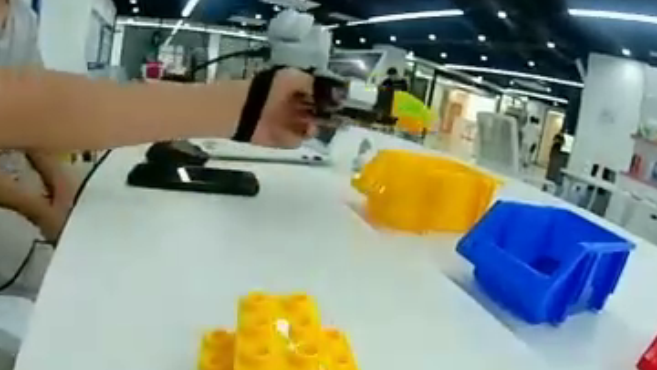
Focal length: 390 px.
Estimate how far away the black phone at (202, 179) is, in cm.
51.1
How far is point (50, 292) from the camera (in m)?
0.219
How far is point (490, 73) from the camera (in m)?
4.636
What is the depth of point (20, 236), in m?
0.616
